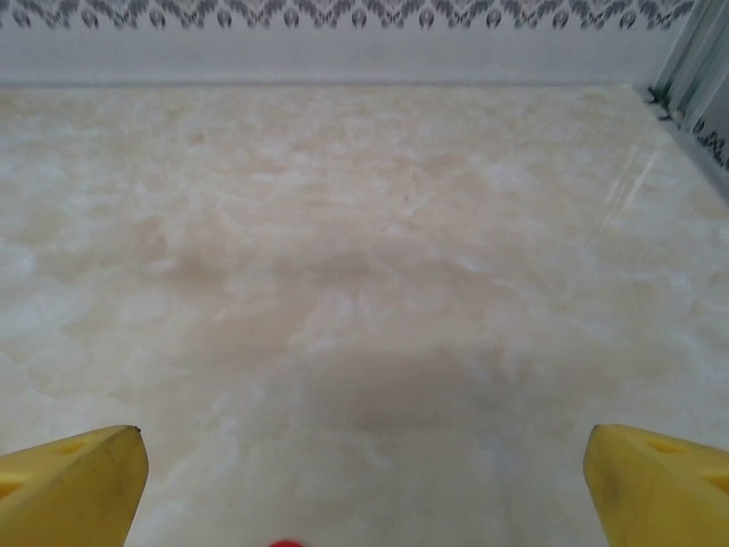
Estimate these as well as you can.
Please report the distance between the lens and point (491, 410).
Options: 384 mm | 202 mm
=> 202 mm
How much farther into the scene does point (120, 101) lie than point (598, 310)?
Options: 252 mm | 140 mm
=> 140 mm
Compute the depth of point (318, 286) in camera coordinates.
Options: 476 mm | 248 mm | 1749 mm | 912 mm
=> 248 mm
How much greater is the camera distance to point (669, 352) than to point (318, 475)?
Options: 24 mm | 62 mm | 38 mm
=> 38 mm
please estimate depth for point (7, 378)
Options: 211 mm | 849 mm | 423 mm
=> 211 mm
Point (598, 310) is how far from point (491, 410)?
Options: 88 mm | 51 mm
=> 88 mm
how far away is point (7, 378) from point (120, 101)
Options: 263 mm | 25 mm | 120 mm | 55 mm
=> 263 mm
